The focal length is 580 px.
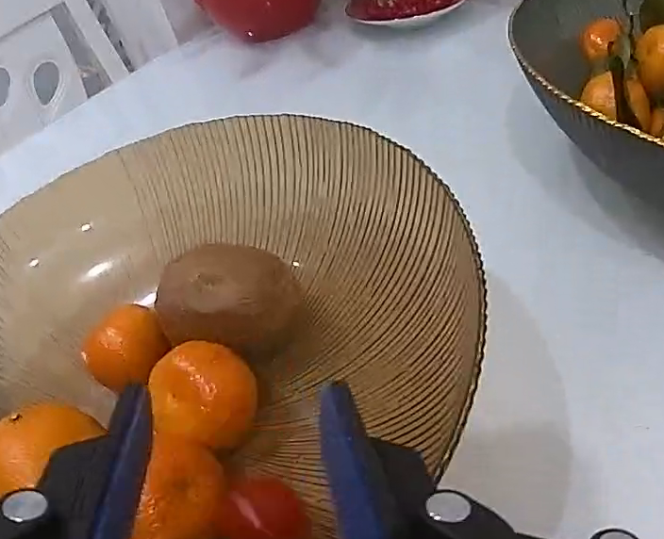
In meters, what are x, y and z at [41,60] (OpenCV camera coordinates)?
(-0.358, -0.266, 0.634)

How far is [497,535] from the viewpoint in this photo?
0.075m

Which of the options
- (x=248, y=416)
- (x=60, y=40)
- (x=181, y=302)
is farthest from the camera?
(x=60, y=40)

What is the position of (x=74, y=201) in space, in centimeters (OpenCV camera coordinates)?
(-13.6, -3.7, 28.8)

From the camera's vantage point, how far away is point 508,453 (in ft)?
0.651

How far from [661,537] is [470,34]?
1.374 ft

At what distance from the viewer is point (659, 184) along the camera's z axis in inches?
8.13

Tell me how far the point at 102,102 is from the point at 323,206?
43.5cm

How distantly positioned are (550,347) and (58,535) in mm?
202

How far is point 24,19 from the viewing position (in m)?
0.605

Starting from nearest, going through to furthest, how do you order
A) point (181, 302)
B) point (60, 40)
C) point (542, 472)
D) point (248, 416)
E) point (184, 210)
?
point (542, 472) < point (248, 416) < point (181, 302) < point (184, 210) < point (60, 40)

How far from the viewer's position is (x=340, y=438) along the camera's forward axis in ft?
0.340

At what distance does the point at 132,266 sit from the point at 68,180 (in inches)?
2.34

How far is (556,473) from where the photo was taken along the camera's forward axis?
18.7 cm

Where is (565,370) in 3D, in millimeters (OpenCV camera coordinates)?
(94, 40, 216)

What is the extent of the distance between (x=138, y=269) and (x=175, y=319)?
0.073m

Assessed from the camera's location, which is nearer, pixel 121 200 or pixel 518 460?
pixel 518 460

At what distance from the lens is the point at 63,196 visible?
0.286m

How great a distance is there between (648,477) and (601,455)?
2.0 centimetres

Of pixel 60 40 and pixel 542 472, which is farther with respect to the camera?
pixel 60 40

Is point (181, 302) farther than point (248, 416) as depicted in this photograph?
Yes

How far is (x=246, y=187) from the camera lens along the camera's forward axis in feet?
0.911

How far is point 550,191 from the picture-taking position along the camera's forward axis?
0.968 ft
